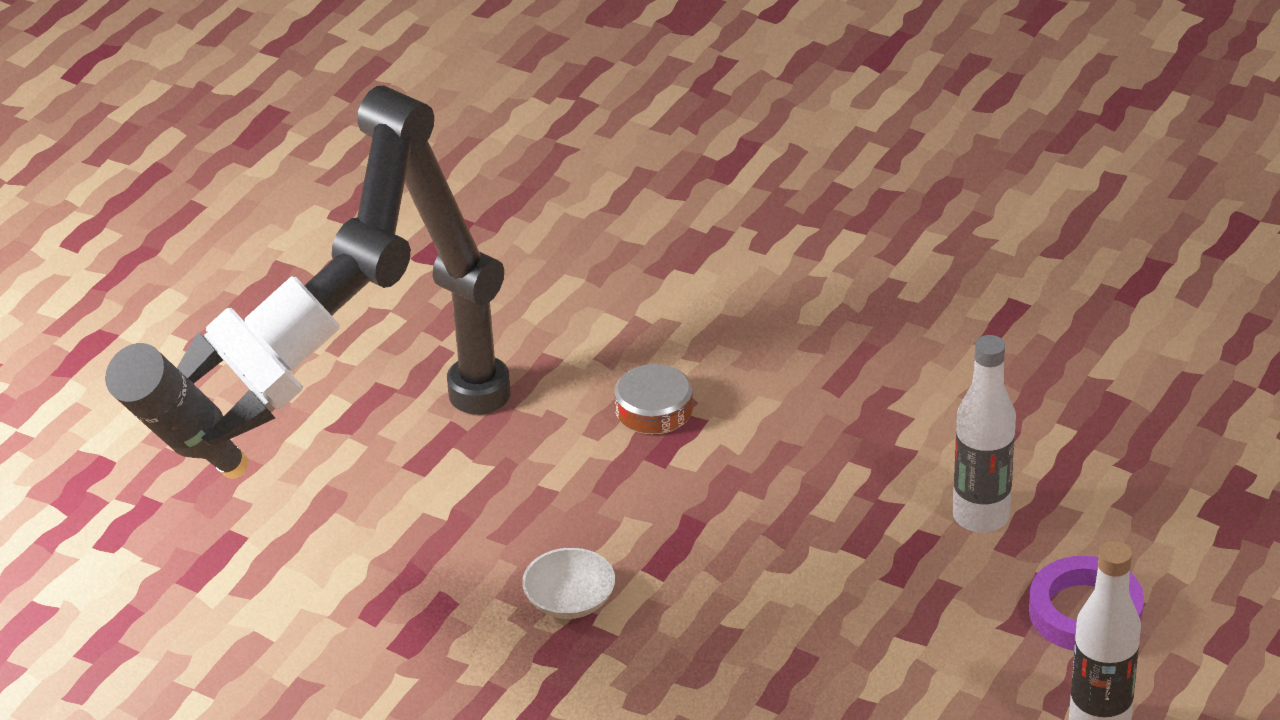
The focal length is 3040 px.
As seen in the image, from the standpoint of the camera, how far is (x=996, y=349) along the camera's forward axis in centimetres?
303.1

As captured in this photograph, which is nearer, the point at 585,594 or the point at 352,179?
the point at 585,594

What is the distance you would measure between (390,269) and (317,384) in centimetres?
46.9

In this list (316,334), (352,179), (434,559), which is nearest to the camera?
(316,334)

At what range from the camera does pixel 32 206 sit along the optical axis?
3.650 m

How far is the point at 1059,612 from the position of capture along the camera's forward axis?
119.64 inches

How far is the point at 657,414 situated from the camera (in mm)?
3276

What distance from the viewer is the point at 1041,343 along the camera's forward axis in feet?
11.128

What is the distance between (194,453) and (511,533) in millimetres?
398

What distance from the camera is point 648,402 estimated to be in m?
3.286

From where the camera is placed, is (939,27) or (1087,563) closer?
(1087,563)

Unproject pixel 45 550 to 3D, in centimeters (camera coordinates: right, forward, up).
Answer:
(-62.5, 319.3, -20.0)

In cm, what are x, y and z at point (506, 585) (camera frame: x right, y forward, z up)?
(-13.8, 313.0, -23.2)

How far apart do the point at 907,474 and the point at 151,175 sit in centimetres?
104.7

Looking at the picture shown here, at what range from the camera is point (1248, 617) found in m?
3.058

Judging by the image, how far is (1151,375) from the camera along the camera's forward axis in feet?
10.971

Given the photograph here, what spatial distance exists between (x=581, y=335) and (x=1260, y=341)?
759 mm
